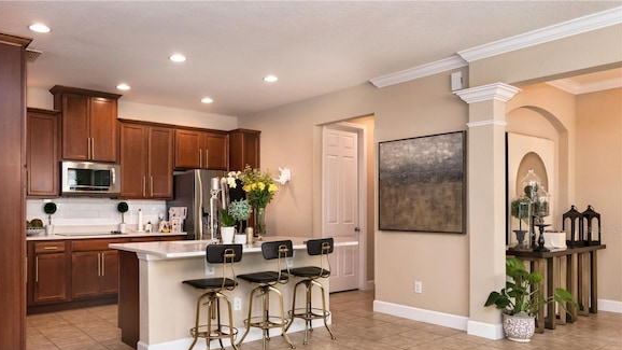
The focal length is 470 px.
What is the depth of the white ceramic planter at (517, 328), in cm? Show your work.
Edges: (502, 327), (535, 327)
Physical span ≈ 29.4 cm
Span in pixels = 535 - 502 = 33 px
Distance = focal length · physical span / span in pixels = 470 · 29.4 / 33 = 418.7 cm
